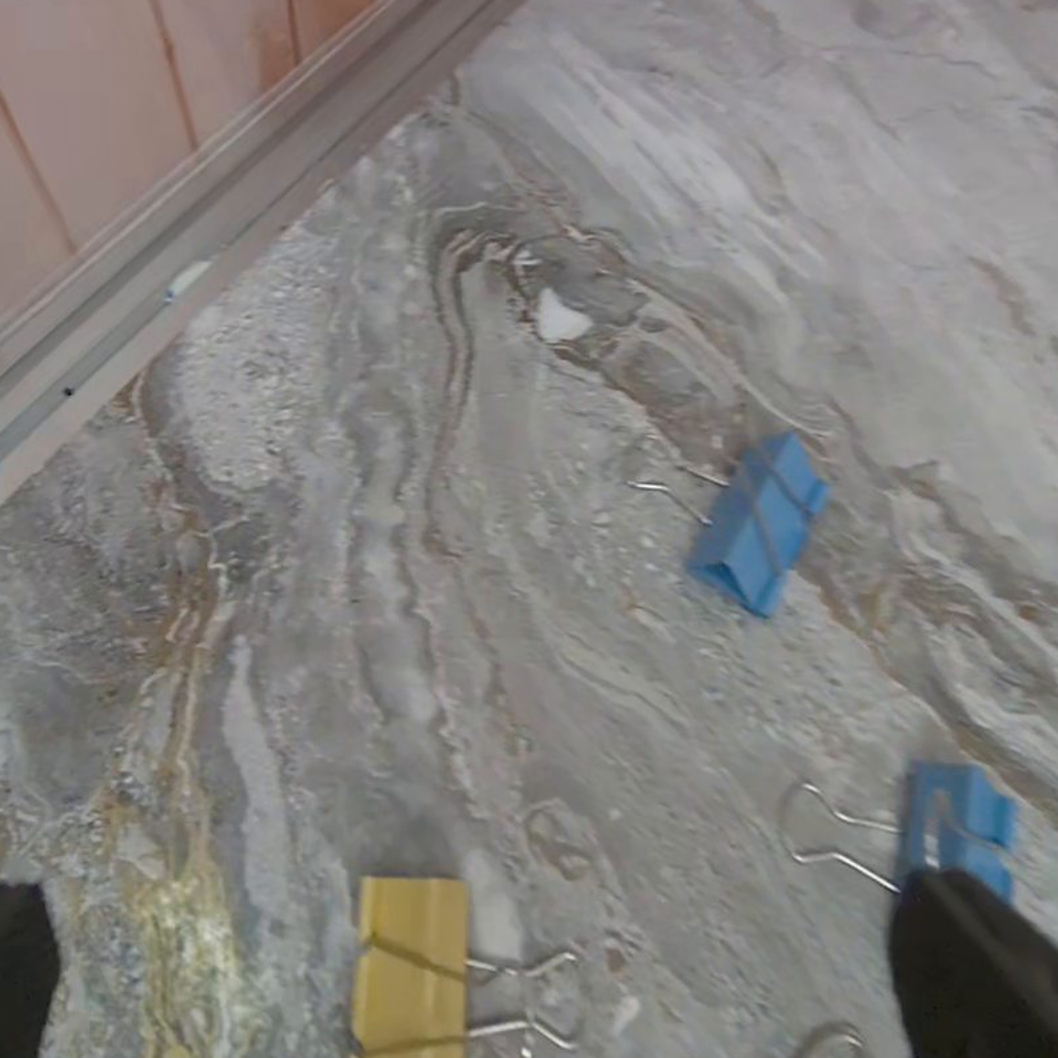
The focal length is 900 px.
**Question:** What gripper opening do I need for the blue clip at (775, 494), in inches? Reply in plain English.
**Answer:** The width across the blue clip at (775, 494) works out to 1.2 inches.

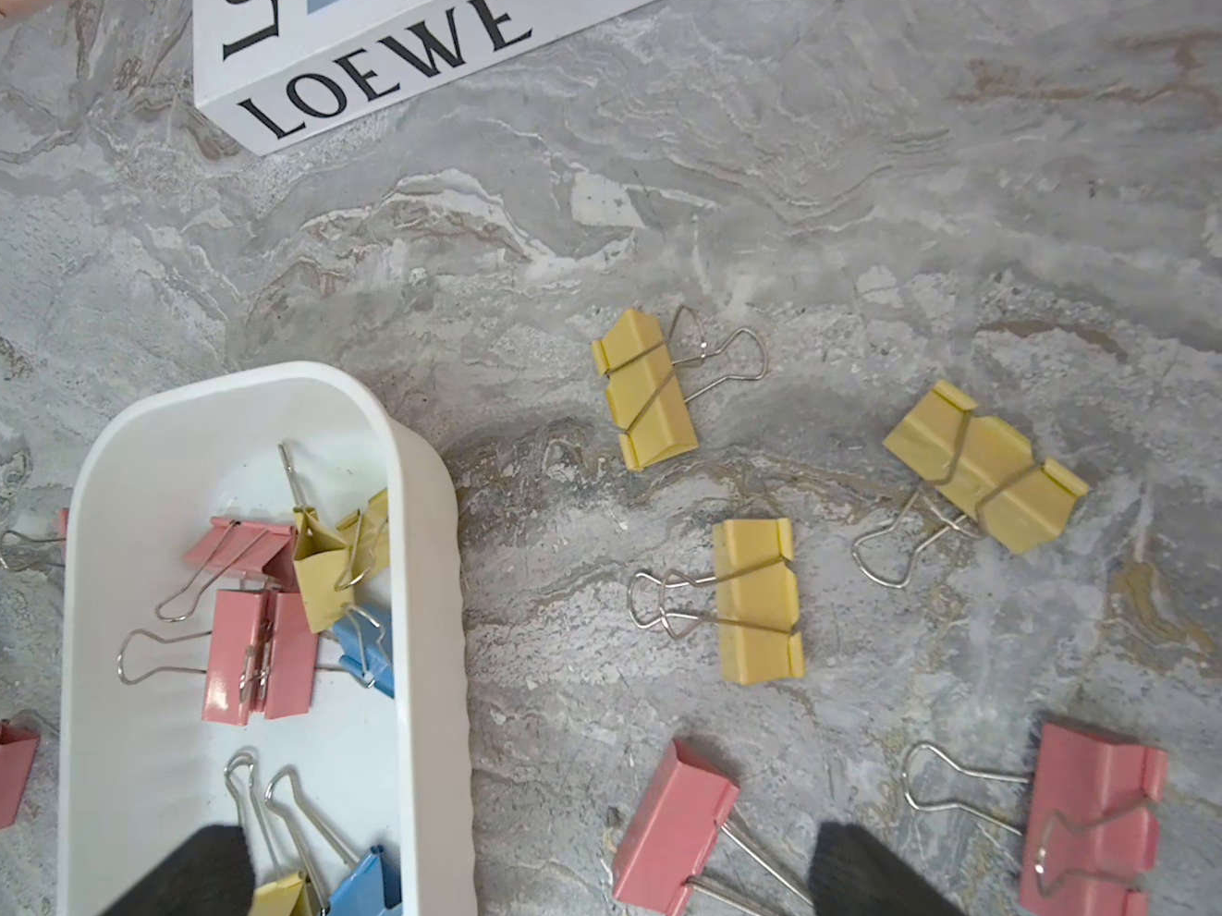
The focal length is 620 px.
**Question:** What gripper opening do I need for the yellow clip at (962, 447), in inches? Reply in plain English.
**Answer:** The width across the yellow clip at (962, 447) works out to 1.2 inches.

